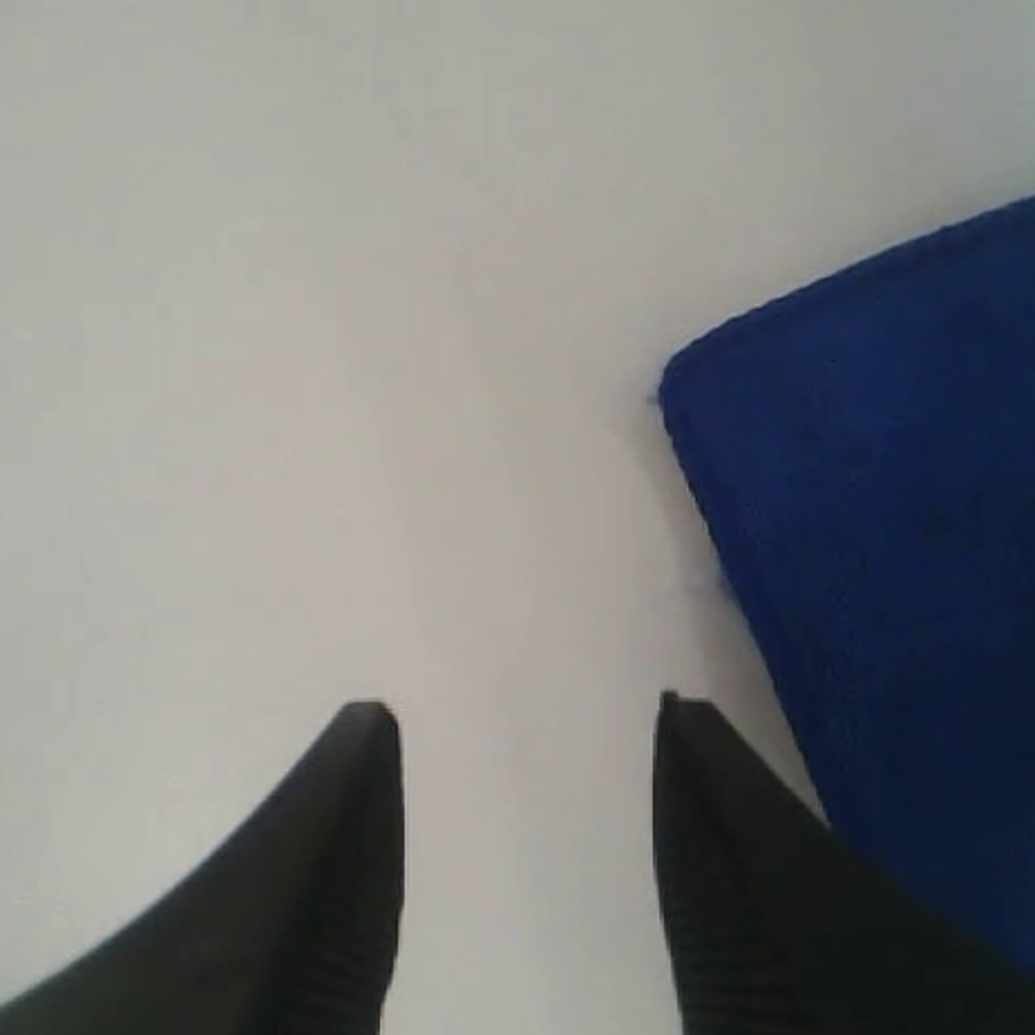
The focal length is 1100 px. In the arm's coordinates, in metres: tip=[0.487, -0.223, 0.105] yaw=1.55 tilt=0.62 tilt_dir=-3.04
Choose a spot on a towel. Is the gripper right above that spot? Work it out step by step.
Towel: pixel (953, 457)
Where the gripper would land: (561, 780)
Offset right in the image ≈ 0.072 m
Offset up in the image ≈ 0.056 m
Image right, in the arm's axes = (cos(yaw), sin(yaw)) = (cos(1.55), sin(1.55)) = (0.021, 1.000)
Image up, in the arm's axes = (-sin(yaw), cos(yaw)) = (-1.000, 0.021)
Move = offset right · image right + offset up · image up = 0.072 · (0.021, 1.000) + 0.056 · (-1.000, 0.021) = (-0.054, 0.073) m
New position = tip + move = (0.487, -0.223) + (-0.054, 0.073) = (0.433, -0.150) m
Length of the move = √((-0.054)² + 0.073²) = 0.091 m
Lined up (within 0.02 m)? 0.091 ≥ 0.02, so no
